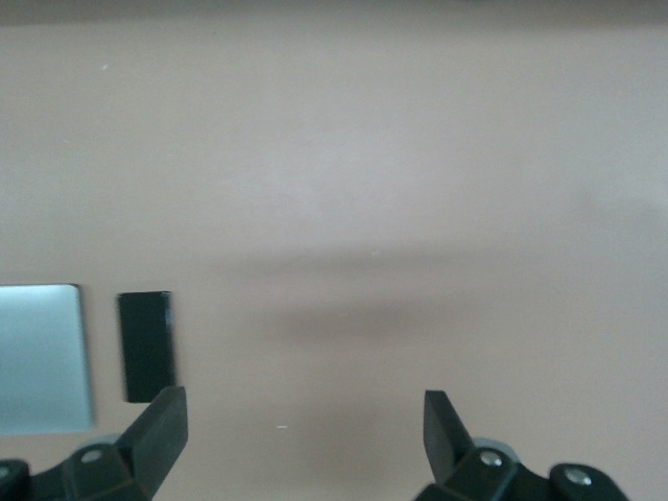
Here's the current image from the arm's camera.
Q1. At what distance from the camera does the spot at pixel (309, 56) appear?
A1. approximately 532 mm

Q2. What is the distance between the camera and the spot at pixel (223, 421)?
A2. approximately 580 mm

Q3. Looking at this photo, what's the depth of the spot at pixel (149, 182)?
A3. approximately 545 mm

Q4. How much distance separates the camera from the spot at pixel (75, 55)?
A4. approximately 527 mm

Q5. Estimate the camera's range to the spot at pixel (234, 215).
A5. approximately 551 mm

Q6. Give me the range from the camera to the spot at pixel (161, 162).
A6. approximately 543 mm

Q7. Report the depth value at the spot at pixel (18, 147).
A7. approximately 538 mm

